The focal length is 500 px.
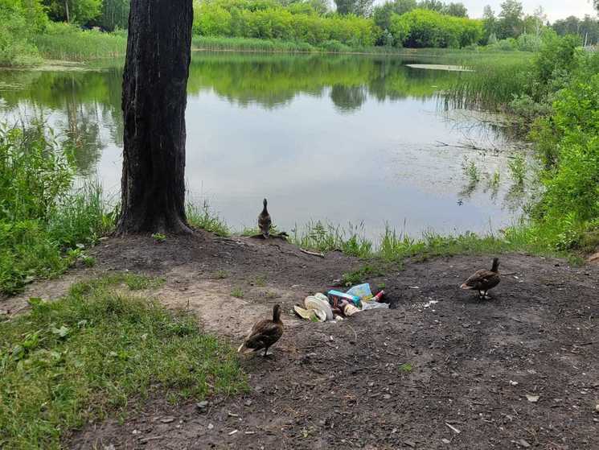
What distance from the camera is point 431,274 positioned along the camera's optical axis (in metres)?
5.88

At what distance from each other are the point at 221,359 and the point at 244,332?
1.58 feet

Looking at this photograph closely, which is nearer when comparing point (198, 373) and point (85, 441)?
point (85, 441)

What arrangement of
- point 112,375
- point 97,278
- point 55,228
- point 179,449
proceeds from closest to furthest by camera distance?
point 179,449 < point 112,375 < point 97,278 < point 55,228

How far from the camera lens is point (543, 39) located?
23557mm

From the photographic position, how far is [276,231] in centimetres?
886

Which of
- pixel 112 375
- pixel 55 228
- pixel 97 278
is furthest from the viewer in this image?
pixel 55 228

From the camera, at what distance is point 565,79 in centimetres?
1954

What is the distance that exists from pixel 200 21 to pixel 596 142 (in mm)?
74555

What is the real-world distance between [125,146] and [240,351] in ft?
12.0

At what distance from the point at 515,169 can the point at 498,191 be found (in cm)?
91

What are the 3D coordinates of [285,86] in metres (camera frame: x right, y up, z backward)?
(-0.88, 8.37, -30.37)

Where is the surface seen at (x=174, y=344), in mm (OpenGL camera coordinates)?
(-978, -941, -3939)

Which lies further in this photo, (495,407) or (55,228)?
(55,228)

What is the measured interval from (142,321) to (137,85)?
10.2 ft

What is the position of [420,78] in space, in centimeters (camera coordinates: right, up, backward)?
(944, 1137, -3901)

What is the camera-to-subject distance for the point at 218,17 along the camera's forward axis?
75.6m

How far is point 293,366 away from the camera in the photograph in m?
3.78

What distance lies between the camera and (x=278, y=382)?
141 inches

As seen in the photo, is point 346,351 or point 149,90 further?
point 149,90

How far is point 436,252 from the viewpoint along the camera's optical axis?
6.71 meters

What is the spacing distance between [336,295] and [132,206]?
291 centimetres

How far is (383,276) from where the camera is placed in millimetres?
6063
